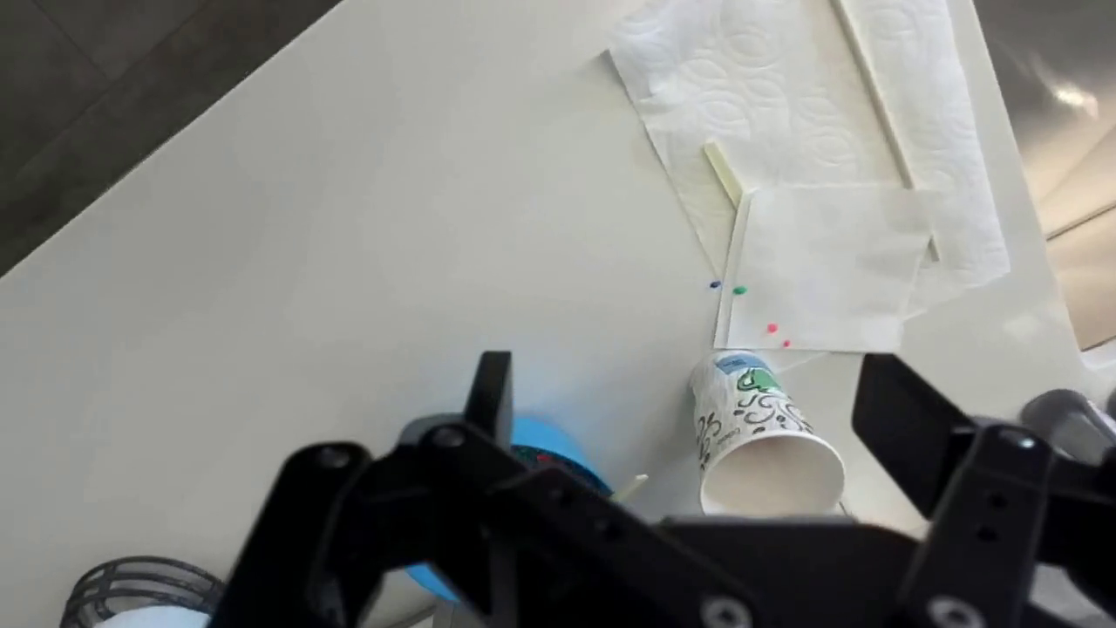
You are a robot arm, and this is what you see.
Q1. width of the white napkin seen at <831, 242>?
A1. roughly 12.8 centimetres

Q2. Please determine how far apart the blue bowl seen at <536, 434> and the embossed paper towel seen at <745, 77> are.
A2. roughly 27.4 centimetres

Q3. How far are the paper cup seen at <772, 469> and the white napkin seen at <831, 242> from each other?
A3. roughly 15.5 centimetres

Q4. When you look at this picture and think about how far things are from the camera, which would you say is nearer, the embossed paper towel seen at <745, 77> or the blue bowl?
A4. the embossed paper towel

